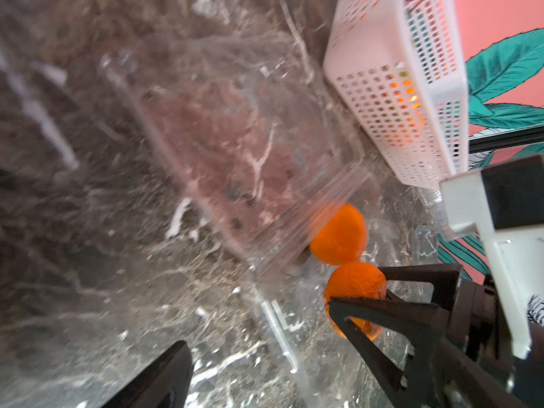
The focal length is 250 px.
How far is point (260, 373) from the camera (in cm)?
20.1
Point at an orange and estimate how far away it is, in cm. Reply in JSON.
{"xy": [338, 246], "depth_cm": 22.0}
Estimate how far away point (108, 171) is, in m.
0.131
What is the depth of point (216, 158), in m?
0.179
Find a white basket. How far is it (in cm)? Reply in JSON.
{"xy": [394, 60], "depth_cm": 22.5}
